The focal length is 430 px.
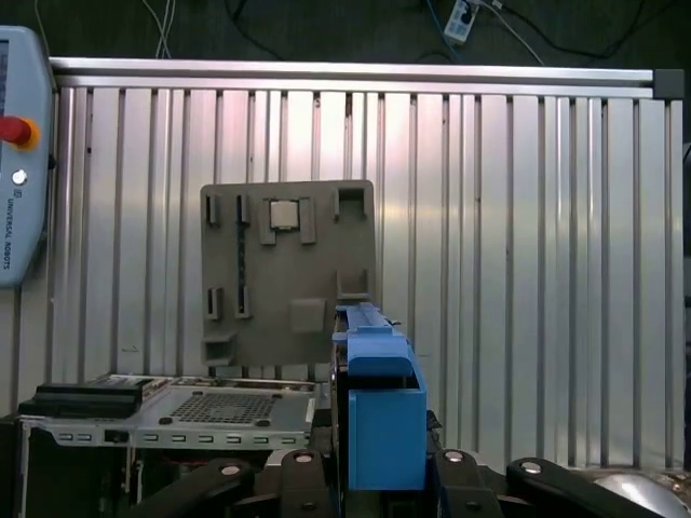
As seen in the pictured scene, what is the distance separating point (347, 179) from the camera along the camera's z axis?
20.67 inches

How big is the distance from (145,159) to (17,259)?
0.595 ft

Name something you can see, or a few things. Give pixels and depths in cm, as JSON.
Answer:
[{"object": "teach pendant", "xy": [16, 162], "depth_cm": 48.0}, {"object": "grey fixture plate", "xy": [289, 271], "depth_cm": 51.2}]

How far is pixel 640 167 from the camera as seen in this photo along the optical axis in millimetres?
530

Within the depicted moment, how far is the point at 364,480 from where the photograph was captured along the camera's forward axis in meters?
0.113

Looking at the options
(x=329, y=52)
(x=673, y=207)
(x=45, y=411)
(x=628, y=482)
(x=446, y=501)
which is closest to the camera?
(x=446, y=501)

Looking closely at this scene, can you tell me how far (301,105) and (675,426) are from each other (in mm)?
606

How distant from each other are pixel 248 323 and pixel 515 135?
40.0cm

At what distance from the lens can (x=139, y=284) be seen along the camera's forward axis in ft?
1.698

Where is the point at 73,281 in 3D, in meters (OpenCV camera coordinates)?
(-0.328, 0.021, 0.517)

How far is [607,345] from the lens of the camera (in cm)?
52.2

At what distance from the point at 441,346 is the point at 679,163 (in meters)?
0.379

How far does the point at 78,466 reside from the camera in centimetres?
44.3

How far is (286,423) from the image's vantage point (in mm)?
361

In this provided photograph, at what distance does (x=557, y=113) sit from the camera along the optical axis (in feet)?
1.745

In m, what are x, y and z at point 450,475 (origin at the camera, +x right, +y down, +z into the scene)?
(0.026, 0.051, 0.102)

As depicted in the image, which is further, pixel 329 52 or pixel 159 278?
pixel 329 52

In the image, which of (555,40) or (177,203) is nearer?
(177,203)
